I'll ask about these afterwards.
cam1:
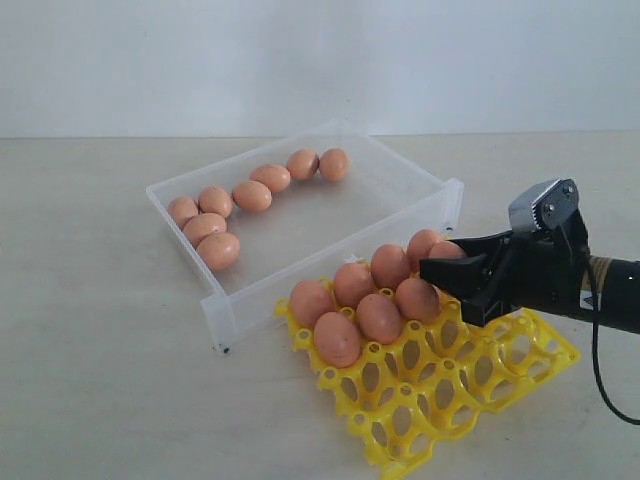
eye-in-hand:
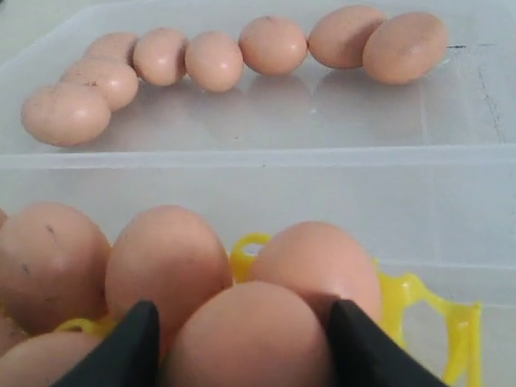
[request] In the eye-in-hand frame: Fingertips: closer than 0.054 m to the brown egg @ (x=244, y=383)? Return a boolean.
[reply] True
